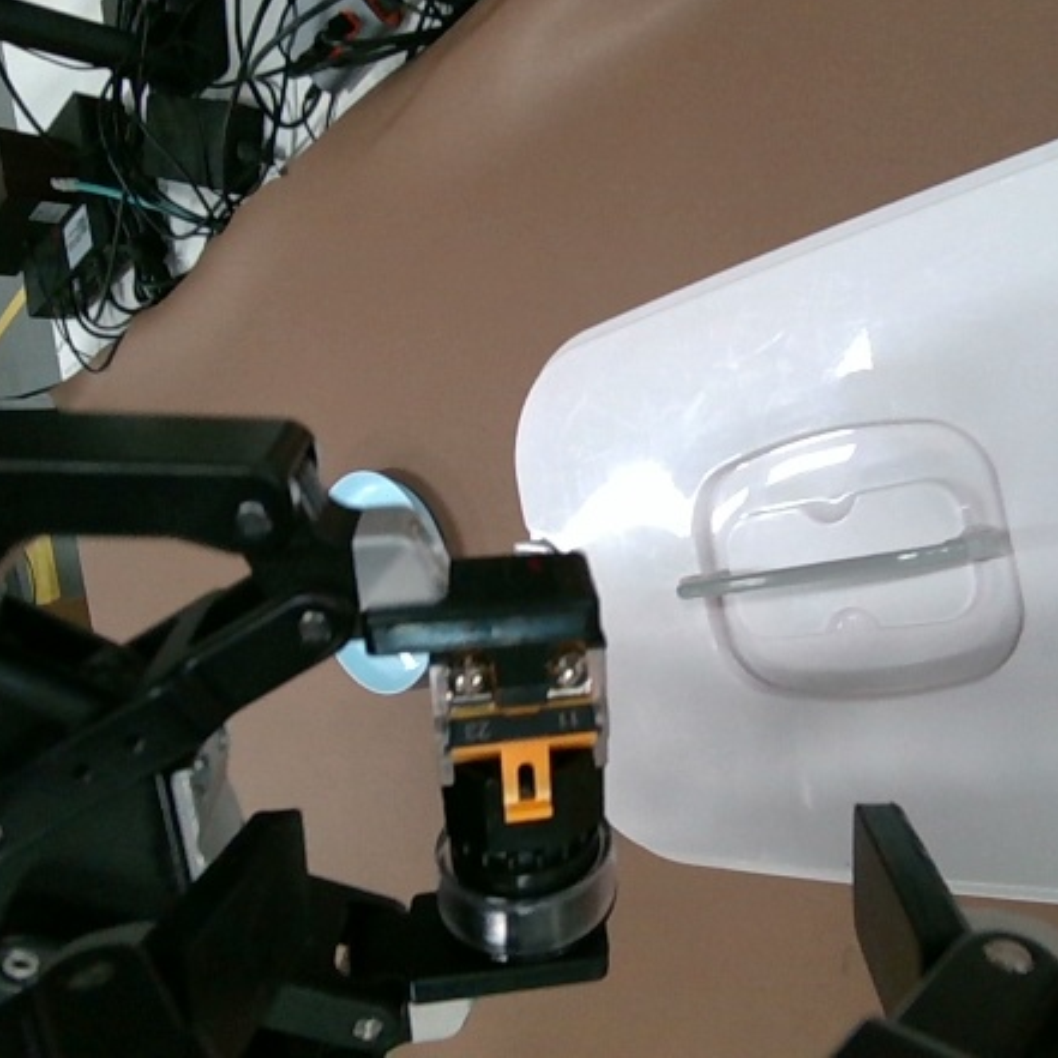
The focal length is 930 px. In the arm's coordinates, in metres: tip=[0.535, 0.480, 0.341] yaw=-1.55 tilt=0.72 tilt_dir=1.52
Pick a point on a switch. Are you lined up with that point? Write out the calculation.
Switch: at (514, 768)
Spot straight below the gripper: (583, 822)
Gap right in the image ≈ -0.008 m
Gap up in the image ≈ 0.010 m
Image right, in the arm's axes = (cos(yaw), sin(yaw)) = (cos(-1.55), sin(-1.55)) = (0.021, -1.000)
Image up, in the arm's axes = (-sin(yaw), cos(yaw)) = (1.000, 0.021)
Move = gap right × image right + gap up × image up = -0.008 × (0.021, -1.000) + 0.010 × (1.000, 0.021) = (0.010, 0.008) m
Target = tip + move = (0.535, 0.480) + (0.010, 0.008) = (0.545, 0.488) m
Length of the move = √(0.010² + 0.008²) = 0.013 m
Lined up (within 0.02 m)? 0.013 < 0.02, so yes
